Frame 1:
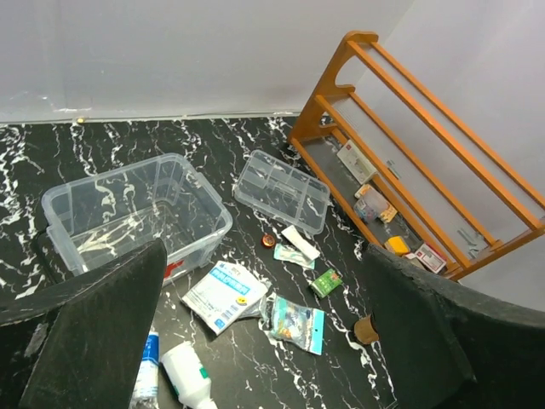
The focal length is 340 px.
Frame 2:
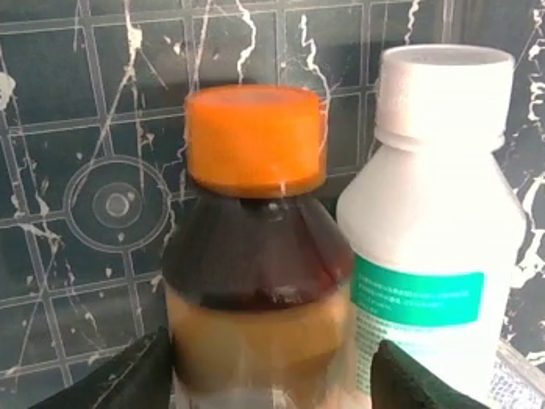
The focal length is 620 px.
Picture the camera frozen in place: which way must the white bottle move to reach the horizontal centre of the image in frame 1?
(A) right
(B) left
A
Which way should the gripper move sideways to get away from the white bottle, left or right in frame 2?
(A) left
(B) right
A
